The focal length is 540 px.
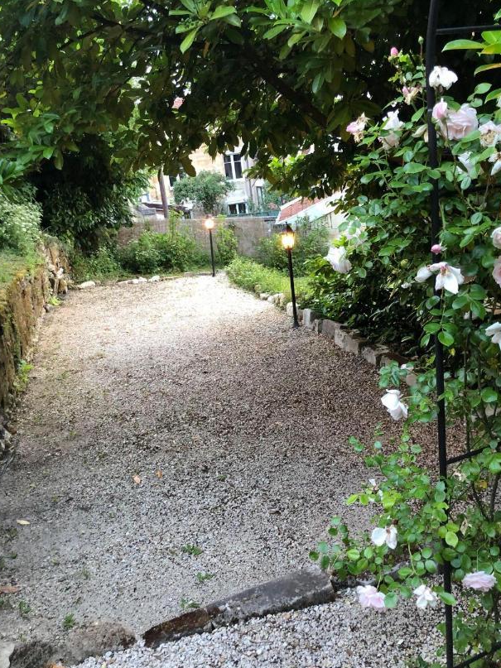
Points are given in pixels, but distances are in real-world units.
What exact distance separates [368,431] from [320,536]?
1.23 meters

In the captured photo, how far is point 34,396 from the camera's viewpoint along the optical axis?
17.0ft

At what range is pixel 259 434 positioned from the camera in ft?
13.4

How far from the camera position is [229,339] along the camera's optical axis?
21.9 ft

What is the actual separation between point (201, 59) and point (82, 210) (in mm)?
9138

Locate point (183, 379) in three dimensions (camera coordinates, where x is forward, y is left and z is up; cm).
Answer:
(540, 67, -46)

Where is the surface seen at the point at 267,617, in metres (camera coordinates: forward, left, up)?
(2.22, -0.07, -1.17)

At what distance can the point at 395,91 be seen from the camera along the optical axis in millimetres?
3235

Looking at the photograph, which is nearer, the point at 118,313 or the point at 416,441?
the point at 416,441

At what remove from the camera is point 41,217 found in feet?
37.9

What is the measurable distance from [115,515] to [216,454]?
882 millimetres

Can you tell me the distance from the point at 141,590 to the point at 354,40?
2744 millimetres

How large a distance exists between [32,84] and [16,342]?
290 centimetres

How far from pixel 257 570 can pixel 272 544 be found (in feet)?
0.69

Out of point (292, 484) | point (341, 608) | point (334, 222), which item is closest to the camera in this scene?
point (341, 608)

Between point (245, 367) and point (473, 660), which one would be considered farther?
point (245, 367)

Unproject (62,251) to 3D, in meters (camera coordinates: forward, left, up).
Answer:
(11.37, 3.97, 1.75)

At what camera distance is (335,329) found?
585 cm

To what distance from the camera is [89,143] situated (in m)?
4.55

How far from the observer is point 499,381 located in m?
1.33

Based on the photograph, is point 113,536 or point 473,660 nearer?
point 473,660

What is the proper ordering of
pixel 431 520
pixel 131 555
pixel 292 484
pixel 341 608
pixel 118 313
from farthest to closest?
pixel 118 313 > pixel 292 484 > pixel 131 555 > pixel 341 608 > pixel 431 520

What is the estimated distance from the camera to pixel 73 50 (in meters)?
3.25
